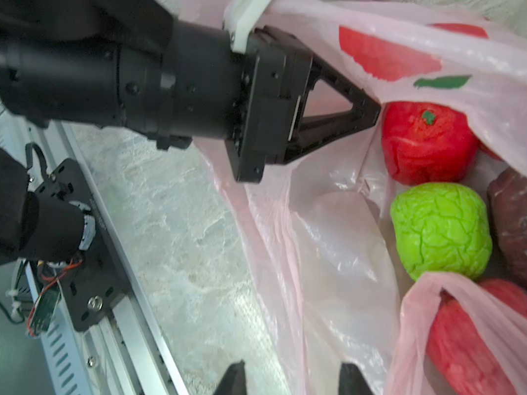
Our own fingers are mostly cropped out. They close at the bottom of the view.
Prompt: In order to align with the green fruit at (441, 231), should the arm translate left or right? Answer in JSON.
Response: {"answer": "right"}

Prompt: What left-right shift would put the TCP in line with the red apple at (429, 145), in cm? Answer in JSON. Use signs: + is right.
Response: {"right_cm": 8.2}

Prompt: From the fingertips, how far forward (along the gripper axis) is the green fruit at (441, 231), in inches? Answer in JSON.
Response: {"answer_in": 4.2}

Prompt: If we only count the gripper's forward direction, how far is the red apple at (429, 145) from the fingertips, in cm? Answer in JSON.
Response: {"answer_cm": 14.5}

